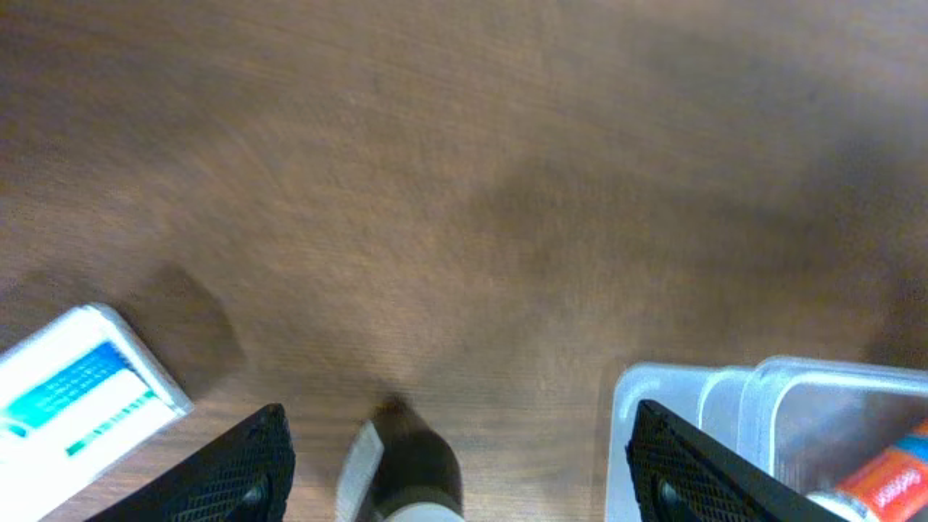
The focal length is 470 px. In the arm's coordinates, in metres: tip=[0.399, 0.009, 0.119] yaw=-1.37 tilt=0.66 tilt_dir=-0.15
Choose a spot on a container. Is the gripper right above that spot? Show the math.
Container: at (806, 415)
Where the gripper would land: (389, 376)
Offset right in the image: about 0.254 m
Offset up in the image: about -0.027 m
Image right, in the arm's axes = (cos(yaw), sin(yaw)) = (cos(-1.37), sin(-1.37)) = (0.199, -0.980)
Image up, in the arm's axes = (-sin(yaw), cos(yaw)) = (0.980, 0.199)
Move = offset right * image right + offset up * image up = 0.254 * (0.199, -0.980) + (-0.027) * (0.980, 0.199) = (0.024, -0.254) m
New position = tip + move = (0.399, 0.009) + (0.024, -0.254) = (0.423, -0.245) m
Length of the move = sqrt(0.024^2 + (-0.254)^2) = 0.255 m
Lined up (within 0.02 m)? 0.255 >= 0.02, so no
